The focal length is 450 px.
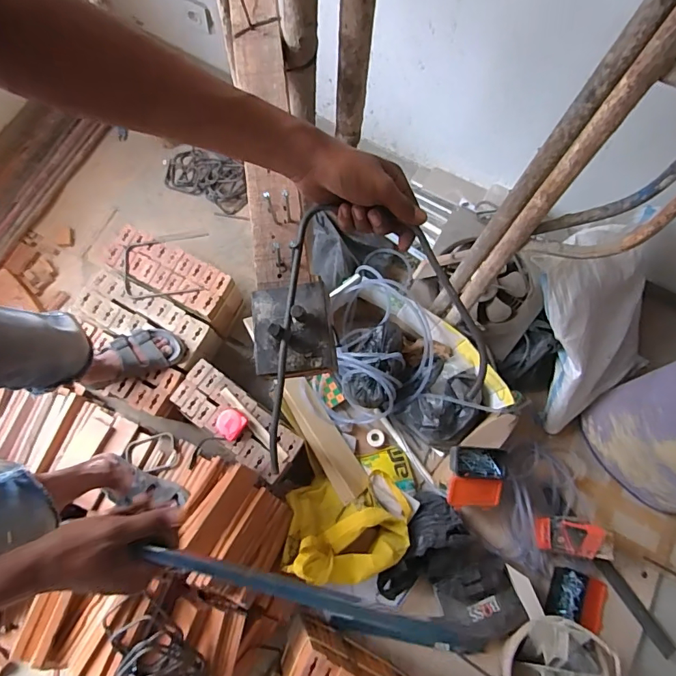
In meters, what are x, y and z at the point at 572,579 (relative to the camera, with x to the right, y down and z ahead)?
(0.654, 0.674, 1.267)

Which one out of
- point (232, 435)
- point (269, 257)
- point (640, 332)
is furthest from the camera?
point (640, 332)

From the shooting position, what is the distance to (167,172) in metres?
1.56

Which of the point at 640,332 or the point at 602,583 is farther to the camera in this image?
the point at 640,332

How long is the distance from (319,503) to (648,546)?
95.4 centimetres

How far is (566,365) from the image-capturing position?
1211 millimetres

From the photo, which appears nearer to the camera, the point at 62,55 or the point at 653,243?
the point at 62,55

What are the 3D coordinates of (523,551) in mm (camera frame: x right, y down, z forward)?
(526, 603, 1282)

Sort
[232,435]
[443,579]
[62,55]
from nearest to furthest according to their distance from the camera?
[62,55]
[232,435]
[443,579]

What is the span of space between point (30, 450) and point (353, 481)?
2.777ft

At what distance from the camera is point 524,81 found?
1.13 meters

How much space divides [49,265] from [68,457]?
0.69 meters

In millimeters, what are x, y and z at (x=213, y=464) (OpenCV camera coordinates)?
(-309, 314, 1128)

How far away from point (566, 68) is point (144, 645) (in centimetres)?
156.8

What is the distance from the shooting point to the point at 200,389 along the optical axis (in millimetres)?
1170

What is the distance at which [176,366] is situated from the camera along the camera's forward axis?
3.872 feet

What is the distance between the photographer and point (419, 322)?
127.8cm

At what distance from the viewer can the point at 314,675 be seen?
1.01m

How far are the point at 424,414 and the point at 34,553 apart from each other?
0.98m

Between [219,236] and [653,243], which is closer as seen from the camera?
[653,243]

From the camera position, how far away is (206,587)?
0.99 meters

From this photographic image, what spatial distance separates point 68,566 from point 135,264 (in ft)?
3.31

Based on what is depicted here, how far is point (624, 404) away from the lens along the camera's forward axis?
1206mm
